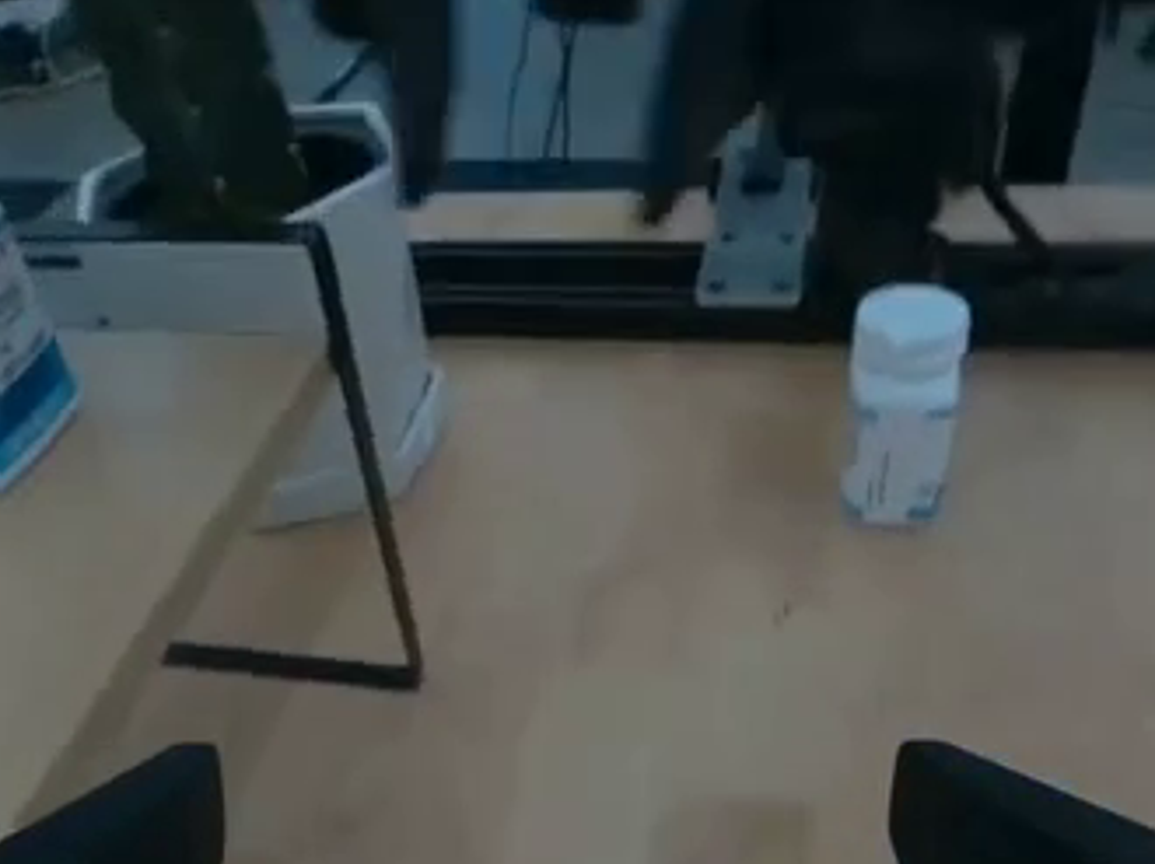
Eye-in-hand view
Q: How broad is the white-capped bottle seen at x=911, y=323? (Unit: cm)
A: 3.7 cm
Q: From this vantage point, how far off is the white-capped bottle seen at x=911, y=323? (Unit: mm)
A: 406 mm
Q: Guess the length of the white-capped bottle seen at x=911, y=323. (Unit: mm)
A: 89 mm
